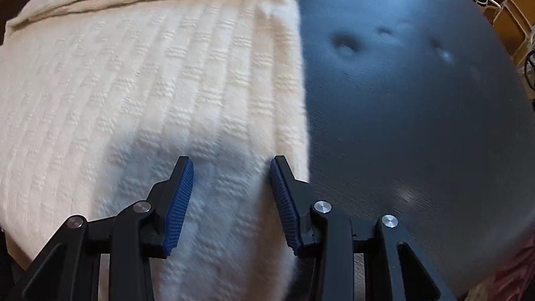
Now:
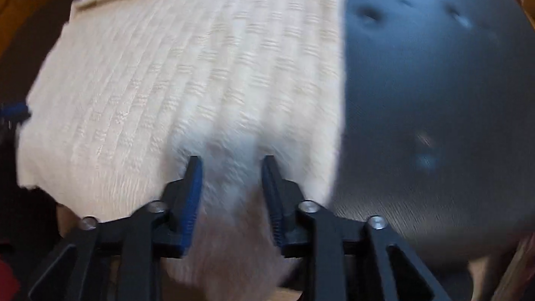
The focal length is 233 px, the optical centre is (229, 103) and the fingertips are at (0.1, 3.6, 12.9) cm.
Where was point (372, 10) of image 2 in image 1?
[349, 39]
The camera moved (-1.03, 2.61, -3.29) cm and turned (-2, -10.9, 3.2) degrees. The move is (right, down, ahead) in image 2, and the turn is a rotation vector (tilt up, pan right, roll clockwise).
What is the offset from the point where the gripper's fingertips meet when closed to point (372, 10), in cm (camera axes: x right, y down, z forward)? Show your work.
Match in image 1: (349, 39)
Lens distortion: too large to triangulate
Depth ≈ 19.5 cm
Right of the camera ≈ 14.8 cm
Down from the camera ≈ -9.7 cm
Offset = (right, down, depth) - fingertips = (14.8, -9.7, 19.5) - (0.1, 3.6, 12.9) = (14.7, -13.3, 6.6) cm
Would the fingertips close on that exact spot? no
